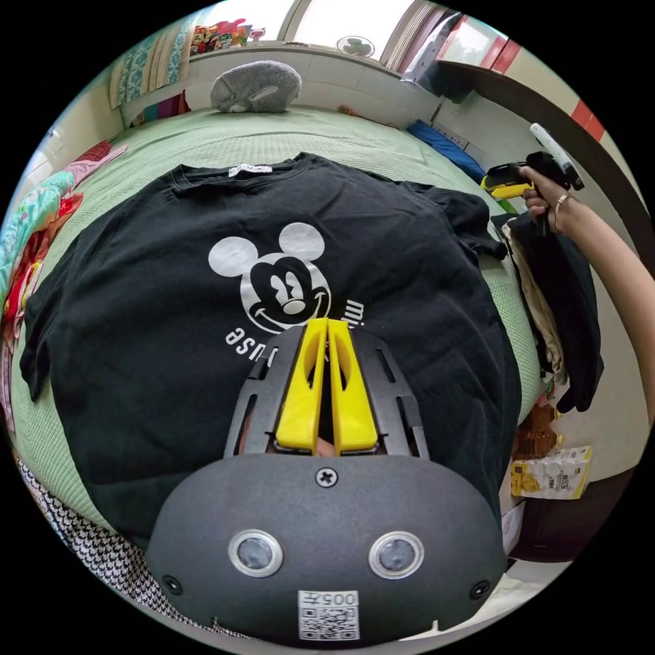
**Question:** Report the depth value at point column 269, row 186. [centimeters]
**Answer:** 23.3 centimeters

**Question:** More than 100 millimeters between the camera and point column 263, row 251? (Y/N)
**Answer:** Y

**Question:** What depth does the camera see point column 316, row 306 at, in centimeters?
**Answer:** 19.0 centimeters

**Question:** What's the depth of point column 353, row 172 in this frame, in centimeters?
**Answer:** 31.0 centimeters

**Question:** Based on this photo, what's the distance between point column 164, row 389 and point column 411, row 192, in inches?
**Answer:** 20.0 inches

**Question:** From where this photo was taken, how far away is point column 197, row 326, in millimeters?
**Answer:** 151 millimeters

